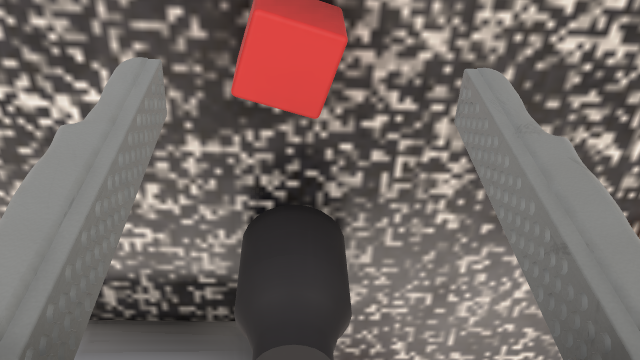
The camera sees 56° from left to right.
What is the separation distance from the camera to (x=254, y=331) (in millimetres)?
238

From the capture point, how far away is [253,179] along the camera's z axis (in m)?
0.27

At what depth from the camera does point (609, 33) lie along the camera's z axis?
23.8 centimetres

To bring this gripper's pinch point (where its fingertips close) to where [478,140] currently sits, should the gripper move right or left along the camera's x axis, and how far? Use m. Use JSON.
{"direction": "right", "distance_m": 0.041}

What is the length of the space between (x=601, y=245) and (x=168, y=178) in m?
0.20

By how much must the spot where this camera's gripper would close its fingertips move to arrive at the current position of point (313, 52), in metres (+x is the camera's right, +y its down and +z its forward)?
(0.000, -0.019, 0.037)

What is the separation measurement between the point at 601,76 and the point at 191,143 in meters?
0.17

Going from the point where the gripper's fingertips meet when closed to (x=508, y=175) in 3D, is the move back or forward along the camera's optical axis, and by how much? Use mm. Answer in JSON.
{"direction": "back", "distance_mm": 39}

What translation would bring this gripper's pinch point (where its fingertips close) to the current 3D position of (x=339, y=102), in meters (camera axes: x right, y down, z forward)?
(0.010, -0.008, 0.085)

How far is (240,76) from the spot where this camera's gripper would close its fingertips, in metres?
0.05

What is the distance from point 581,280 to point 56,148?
0.324ft

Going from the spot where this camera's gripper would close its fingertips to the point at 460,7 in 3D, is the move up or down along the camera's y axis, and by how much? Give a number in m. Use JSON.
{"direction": "up", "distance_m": 0.041}

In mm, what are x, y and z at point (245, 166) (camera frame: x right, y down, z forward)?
(-33, -6, 267)

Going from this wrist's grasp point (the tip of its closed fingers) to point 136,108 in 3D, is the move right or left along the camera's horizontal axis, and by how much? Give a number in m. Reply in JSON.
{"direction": "left", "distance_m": 0.039}

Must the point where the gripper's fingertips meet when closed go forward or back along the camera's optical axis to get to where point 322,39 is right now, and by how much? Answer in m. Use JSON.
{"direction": "forward", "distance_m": 0.035}

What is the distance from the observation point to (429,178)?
0.27 m

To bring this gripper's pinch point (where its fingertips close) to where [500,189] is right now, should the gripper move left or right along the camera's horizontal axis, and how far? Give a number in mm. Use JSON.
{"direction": "right", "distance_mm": 42}

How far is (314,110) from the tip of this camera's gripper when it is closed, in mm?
50

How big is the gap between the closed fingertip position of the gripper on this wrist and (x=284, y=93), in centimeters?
4.7

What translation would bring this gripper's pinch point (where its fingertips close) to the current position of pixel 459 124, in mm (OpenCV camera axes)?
(40, 9, 0)
